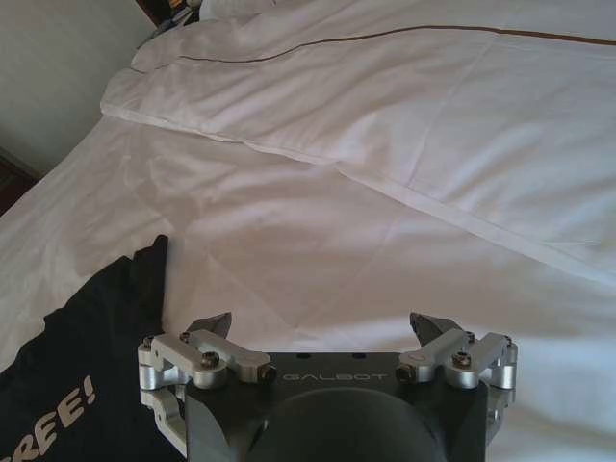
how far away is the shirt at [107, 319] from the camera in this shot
~22.8 inches.

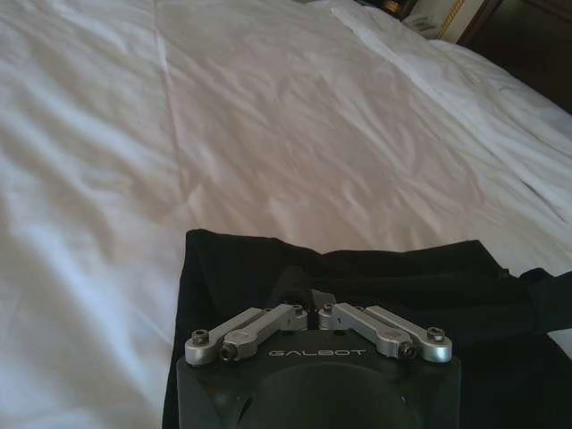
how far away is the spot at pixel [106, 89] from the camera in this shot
~19.1 inches.

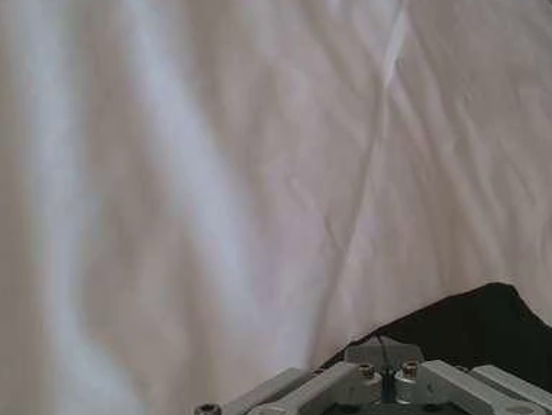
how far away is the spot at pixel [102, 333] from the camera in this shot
~8.1 inches.

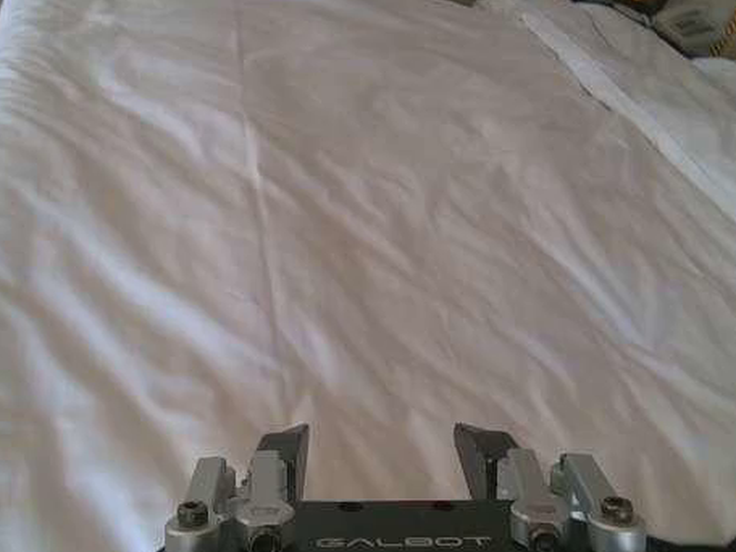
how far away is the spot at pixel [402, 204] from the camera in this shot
~30.5 inches.

